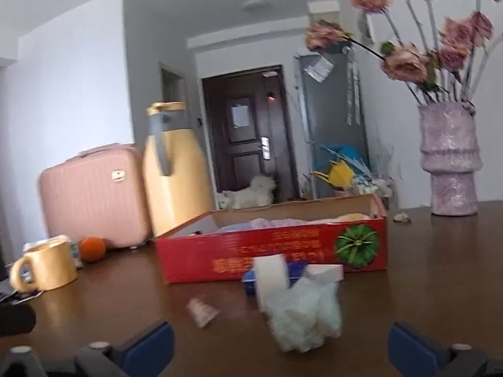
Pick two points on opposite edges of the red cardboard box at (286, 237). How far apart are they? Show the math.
Physical size ≈ 32.3 cm
Edge pixels: (156, 247), (386, 231)
Size in the image = √((386 − 156)² + (247 − 231)²) = 231 px
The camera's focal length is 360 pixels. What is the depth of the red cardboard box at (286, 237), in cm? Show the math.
Depth = focal length × physical size / size in the image = 360 × 32.3 / 231 = 50.3 cm
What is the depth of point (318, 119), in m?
3.21
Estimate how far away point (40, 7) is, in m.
2.29
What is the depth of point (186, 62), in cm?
436.0
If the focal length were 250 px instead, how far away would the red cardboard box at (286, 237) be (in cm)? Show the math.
Depth = focal length × physical size / size in the image = 250 × 32.3 / 231 = 35.0 cm
